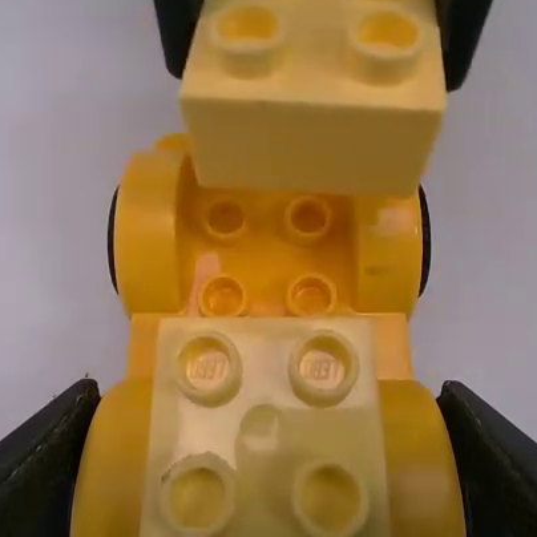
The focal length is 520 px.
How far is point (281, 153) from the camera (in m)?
0.068
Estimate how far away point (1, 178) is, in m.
0.139
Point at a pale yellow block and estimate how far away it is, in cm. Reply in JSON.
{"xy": [313, 92], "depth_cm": 6.2}
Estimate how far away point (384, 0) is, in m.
0.068
